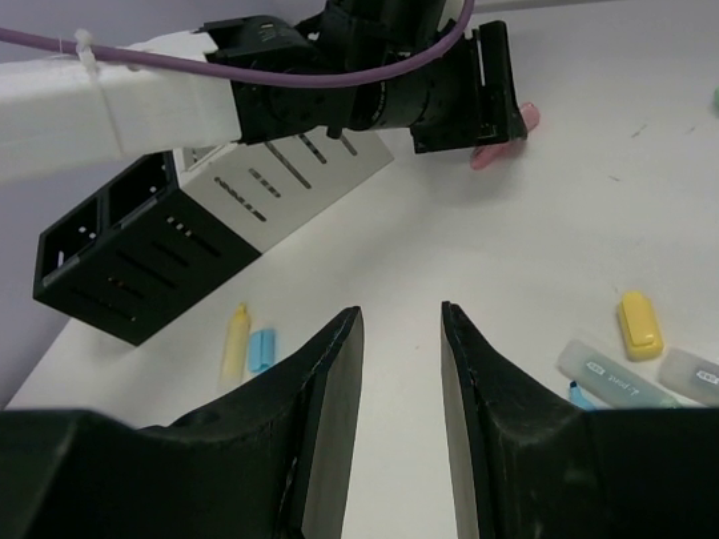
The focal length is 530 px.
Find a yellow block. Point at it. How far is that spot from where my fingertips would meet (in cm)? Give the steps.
Where the fingertips would meet: at (400, 317), depth ≈ 14.9 cm
Yellow block: at (639, 328), depth ≈ 36.0 cm
Forward = object depth - fingertip depth = 36.0 - 14.9 = 21.1 cm
Right of the fingertips ≈ 15.7 cm
Down from the fingertips ≈ 3.5 cm
Straight-line distance = √(forward² + right² + down²) = √(21.1² + 15.7² + 3.5²) = 26.5 cm
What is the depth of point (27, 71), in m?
0.268
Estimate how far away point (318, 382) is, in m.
0.091
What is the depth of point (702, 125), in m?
0.444
